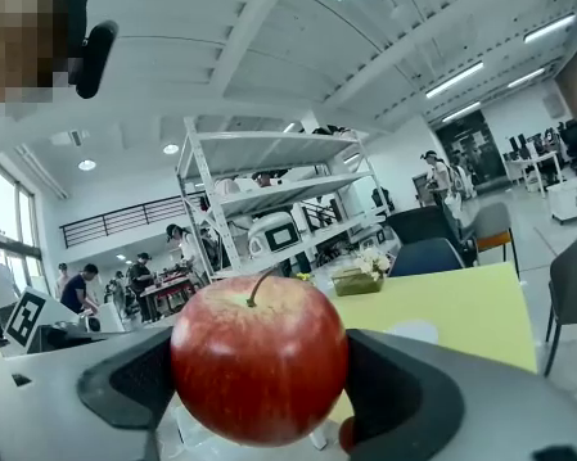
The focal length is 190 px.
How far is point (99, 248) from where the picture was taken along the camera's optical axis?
14.748 feet

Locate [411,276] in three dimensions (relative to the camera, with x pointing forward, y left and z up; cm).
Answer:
(81.6, -56.7, -20.5)

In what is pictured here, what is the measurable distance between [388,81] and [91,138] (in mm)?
7094

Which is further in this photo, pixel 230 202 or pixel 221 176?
pixel 221 176

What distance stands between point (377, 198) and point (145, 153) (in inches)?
312.77

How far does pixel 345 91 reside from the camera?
2658mm

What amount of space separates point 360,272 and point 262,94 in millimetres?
2426

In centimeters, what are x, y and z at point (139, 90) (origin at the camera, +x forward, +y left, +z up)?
(124.9, 133.5, 134.6)

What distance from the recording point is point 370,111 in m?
3.835

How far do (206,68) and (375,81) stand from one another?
2772mm

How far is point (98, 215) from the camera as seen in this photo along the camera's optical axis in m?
4.605

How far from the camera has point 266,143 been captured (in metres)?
1.471

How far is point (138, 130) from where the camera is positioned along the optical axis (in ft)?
13.626

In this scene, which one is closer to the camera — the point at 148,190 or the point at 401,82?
the point at 401,82

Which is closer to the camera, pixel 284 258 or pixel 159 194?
pixel 284 258

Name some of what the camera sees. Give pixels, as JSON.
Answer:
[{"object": "apple", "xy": [261, 358]}]

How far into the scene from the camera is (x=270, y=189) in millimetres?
1250

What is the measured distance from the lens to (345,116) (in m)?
3.528
